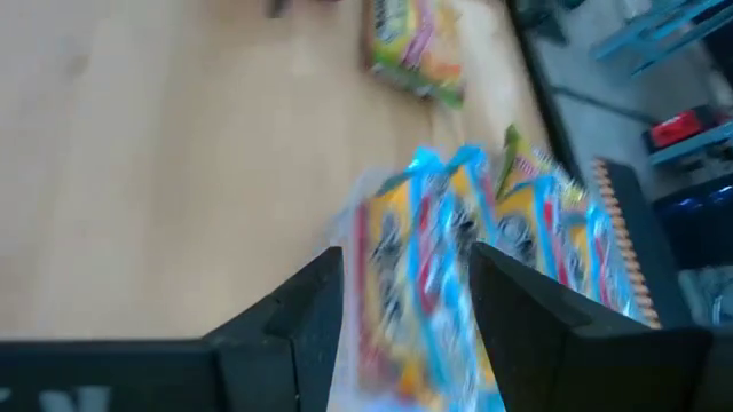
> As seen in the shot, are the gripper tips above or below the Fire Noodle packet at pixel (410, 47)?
Below.
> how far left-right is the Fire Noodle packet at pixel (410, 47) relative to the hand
Right 1.2 inches.
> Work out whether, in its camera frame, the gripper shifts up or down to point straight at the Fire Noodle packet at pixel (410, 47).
Up.
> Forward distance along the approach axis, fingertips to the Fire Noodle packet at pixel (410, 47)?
About 11.1 inches.
